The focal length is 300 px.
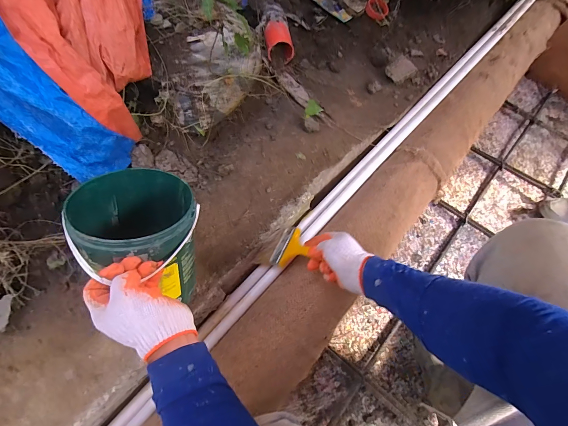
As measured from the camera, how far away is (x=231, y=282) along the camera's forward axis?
699 mm

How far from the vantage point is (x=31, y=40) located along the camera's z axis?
0.481 meters

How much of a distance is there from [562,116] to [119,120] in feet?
5.023

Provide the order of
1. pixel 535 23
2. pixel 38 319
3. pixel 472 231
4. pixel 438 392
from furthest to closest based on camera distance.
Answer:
pixel 535 23 → pixel 472 231 → pixel 438 392 → pixel 38 319

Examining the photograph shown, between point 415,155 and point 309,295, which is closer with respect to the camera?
point 309,295

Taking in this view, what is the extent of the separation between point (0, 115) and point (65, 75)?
131 mm

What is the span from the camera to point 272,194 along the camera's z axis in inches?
28.47

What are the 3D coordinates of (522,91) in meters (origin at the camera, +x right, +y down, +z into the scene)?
(0.949, -0.484, 1.194)

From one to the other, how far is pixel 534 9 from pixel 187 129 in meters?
1.273

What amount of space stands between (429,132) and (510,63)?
421 millimetres

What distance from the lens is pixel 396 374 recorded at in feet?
2.466

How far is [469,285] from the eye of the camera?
0.381 metres

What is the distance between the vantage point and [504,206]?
0.975 metres

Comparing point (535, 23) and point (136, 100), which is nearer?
point (136, 100)

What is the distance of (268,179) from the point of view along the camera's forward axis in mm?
743

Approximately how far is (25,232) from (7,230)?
0.030 meters

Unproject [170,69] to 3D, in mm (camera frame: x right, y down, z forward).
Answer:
(-242, -306, 638)

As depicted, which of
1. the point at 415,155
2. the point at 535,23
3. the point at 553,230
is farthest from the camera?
the point at 535,23

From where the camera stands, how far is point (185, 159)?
2.362ft

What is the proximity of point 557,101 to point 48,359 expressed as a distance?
1.772m

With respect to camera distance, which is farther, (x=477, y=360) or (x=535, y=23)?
(x=535, y=23)

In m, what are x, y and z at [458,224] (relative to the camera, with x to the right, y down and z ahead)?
(0.544, 0.037, 0.936)

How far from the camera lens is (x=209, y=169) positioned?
731 mm
